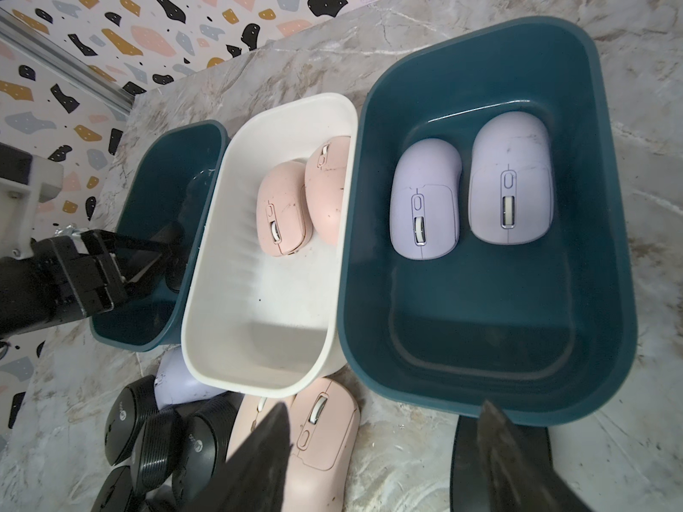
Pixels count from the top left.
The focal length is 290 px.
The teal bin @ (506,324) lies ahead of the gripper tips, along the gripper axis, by 105 mm.
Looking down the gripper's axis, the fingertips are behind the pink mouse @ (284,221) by 210 mm.
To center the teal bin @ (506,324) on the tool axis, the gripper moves 88 mm to the right and 48 mm down.
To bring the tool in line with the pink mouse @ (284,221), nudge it left.
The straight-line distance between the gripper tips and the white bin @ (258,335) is 246 mm.
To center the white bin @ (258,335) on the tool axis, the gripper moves 134 mm to the left and 117 mm down.
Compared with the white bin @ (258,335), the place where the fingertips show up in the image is lower.
